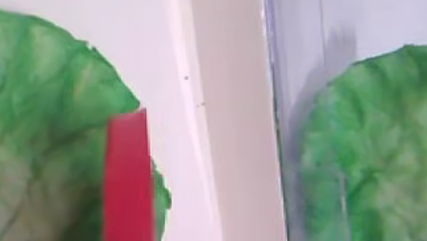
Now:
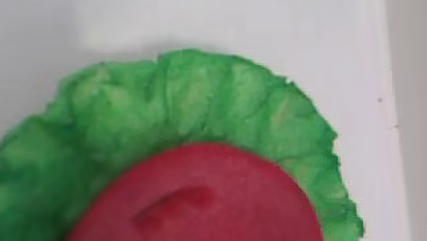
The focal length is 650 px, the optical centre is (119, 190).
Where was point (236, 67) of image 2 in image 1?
[34, 28]
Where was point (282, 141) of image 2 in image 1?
[86, 109]
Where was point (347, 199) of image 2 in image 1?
[155, 170]
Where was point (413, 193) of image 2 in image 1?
[219, 170]
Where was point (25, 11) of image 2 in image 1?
out of view
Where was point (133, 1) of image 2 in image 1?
out of view
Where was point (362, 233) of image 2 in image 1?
[169, 205]
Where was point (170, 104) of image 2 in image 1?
out of view
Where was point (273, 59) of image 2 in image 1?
[80, 28]
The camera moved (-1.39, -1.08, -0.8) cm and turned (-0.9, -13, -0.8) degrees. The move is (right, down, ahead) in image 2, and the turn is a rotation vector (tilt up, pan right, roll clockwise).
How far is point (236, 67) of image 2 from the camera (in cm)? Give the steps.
Same point in image 1: (34, 28)
Lens distortion: small
With the camera's turn undone = (34, 28) rotated by (0.9, 13, 0.8) degrees = (184, 18)
Disparity in x = 184 - 236 = -52 px
Pixels from centre = 184 - 119 = 65 px
Depth = (focal length * move right - pixels from centre * move ahead) / disparity = (650 * (-1.39) - 65 * (-0.8)) / (-52) = (-903.5 - (-52)) / (-52) = -851.5 / (-52) = 16.4 cm
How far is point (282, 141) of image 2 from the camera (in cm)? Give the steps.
Same point in image 1: (86, 109)
Lens distortion: small
With the camera's turn undone = (86, 109) rotated by (0.9, 13, 0.8) degrees = (236, 98)
Disparity in x = 236 - 282 = -46 px
Pixels from centre = 236 - 119 = 117 px
Depth = (focal length * move right - pixels from centre * move ahead) / disparity = (650 * (-1.39) - 117 * (-0.8)) / (-46) = (-903.5 - (-93.6)) / (-46) = -809.9 / (-46) = 17.6 cm
